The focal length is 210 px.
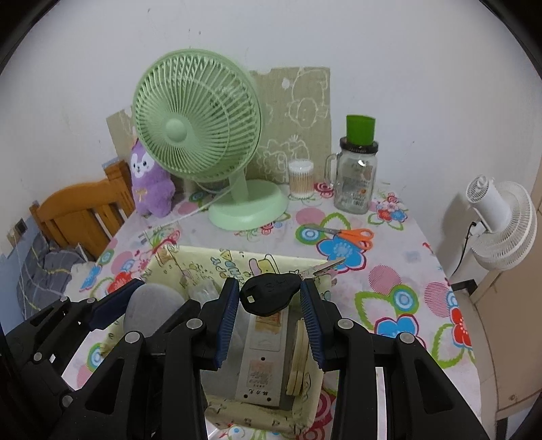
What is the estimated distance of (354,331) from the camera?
0.072 metres

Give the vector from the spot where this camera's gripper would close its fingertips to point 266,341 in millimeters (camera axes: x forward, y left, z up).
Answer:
(72, 4, -80)

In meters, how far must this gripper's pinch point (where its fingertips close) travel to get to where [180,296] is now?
0.064

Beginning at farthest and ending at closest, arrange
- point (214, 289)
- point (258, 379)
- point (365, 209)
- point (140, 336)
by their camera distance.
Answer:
point (365, 209), point (214, 289), point (258, 379), point (140, 336)

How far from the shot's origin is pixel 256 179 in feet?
1.714

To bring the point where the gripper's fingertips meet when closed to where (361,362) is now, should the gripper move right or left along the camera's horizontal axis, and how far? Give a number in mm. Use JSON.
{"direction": "right", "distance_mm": 30}

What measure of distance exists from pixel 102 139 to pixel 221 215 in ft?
1.579

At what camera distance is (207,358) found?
0.064 metres

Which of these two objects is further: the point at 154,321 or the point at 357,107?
the point at 357,107

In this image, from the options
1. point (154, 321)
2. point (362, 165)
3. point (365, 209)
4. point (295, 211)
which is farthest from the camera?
point (295, 211)

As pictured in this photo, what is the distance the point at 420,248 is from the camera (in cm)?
30.1

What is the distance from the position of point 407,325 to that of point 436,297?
2.95 inches

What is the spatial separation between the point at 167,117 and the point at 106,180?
1.494ft

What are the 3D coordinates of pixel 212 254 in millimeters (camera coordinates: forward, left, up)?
(218, 61, -24)

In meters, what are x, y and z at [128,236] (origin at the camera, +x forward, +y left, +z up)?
(0.428, 0.345, -0.010)

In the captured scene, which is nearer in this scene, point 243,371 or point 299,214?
point 243,371

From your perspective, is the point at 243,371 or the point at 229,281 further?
the point at 243,371

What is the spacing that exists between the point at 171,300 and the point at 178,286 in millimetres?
138

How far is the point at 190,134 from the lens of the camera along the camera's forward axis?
23.8 cm

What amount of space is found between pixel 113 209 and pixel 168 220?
33.4cm

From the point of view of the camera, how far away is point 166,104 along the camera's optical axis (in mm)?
214

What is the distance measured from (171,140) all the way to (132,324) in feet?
0.780

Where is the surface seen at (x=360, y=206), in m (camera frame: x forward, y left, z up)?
(0.371, -0.173, 0.048)

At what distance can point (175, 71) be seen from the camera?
0.187 metres

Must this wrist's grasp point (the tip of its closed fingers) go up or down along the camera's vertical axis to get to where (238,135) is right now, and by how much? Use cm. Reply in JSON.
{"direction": "up", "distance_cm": 16.2}

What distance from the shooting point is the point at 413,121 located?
36.9 cm

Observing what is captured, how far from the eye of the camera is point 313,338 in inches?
3.22
